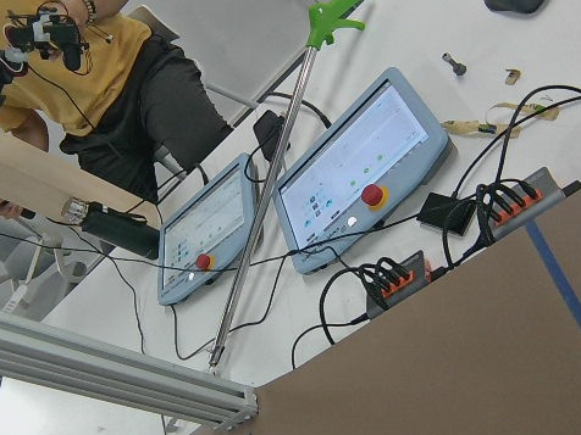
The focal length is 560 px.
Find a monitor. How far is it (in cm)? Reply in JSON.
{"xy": [385, 146], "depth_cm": 81.7}
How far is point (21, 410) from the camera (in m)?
1.510
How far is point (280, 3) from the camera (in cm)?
233.6
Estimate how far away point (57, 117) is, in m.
1.580
